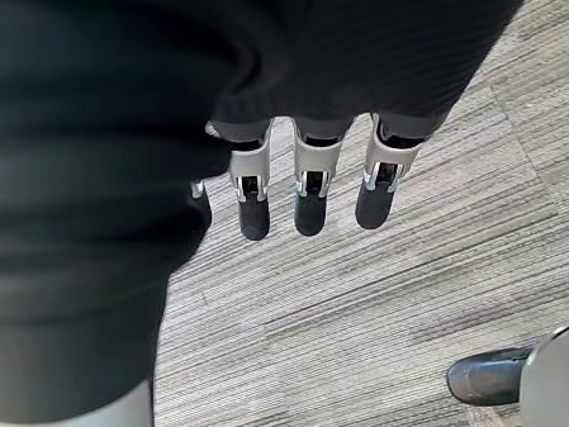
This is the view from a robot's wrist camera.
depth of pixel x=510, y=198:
56.1cm
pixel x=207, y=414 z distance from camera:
63.2cm
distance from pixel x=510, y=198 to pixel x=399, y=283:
19.5cm
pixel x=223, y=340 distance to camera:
65.7cm
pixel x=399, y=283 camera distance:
58.1cm
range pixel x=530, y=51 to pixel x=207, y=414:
77.6cm
